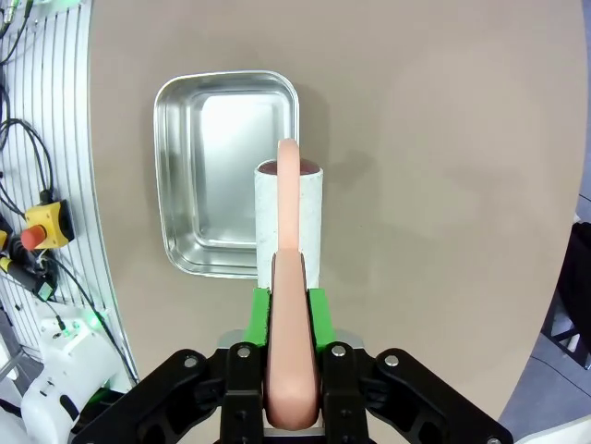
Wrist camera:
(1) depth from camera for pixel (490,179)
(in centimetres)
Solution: approximately 31.8 centimetres
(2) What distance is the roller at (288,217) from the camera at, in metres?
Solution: approximately 0.163 metres
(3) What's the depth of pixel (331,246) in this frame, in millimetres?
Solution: approximately 355 millimetres
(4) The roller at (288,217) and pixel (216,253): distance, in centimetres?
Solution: approximately 20.0 centimetres
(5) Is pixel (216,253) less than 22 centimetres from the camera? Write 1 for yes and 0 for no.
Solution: 0
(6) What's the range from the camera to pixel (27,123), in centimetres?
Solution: approximately 47.4 centimetres
